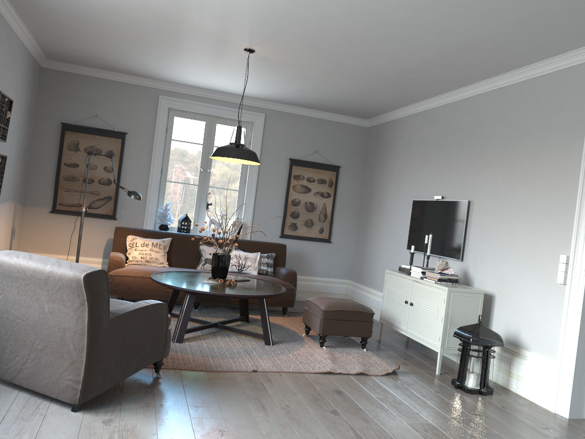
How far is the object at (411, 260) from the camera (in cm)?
517.2
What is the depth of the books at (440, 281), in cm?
477.1
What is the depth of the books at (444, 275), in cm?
475.7
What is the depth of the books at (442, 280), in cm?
476.9
